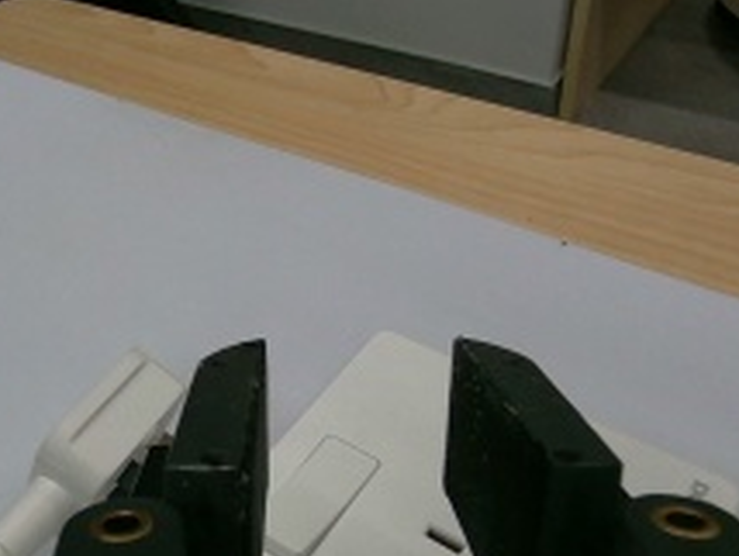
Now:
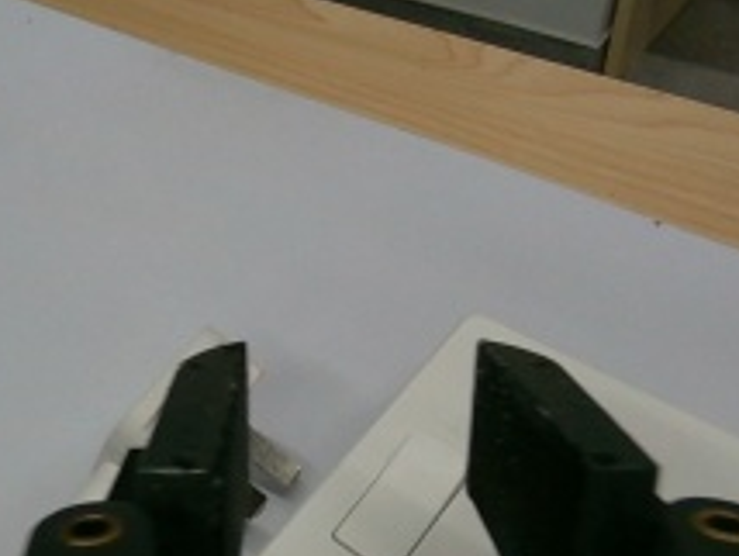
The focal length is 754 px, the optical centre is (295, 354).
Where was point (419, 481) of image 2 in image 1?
[329, 480]
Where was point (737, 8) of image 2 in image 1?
[683, 47]
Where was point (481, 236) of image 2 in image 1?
[403, 261]
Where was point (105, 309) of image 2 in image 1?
[50, 339]
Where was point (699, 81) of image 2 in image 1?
[650, 116]
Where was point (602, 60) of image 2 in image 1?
[557, 98]
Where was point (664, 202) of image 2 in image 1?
[579, 225]
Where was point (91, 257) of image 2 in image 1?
[38, 292]
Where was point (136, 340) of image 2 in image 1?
[78, 367]
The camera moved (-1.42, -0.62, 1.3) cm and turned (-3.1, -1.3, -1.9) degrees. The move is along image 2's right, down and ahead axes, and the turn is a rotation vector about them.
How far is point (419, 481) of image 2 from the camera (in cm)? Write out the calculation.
Same point in image 1: (329, 480)
Lens distortion: small
With the camera's turn undone = (329, 480) rotated by (3.1, 1.3, 1.9) degrees = (342, 440)
Shift in x = 342 - 419 = -77 px
Pixels from centre = 342 - 295 = 47 px
Depth = (focal length * move right - pixels from centre * move ahead) / shift = (754 * (-1.42) - 47 * 1.3) / (-77) = (-1070.68 - 61.1) / (-77) = -1131.78 / (-77) = 14.7 cm
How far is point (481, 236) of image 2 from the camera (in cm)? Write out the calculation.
Same point in image 1: (403, 261)
Lens distortion: small
With the camera's turn undone = (403, 261) rotated by (3.1, 1.3, 1.9) degrees = (425, 223)
Shift in x = 425 - 481 = -56 px
Pixels from centre = 425 - 295 = 130 px
Depth = (focal length * move right - pixels from centre * move ahead) / shift = (754 * (-1.42) - 130 * 1.3) / (-56) = (-1070.68 - 169) / (-56) = -1239.68 / (-56) = 22.1 cm
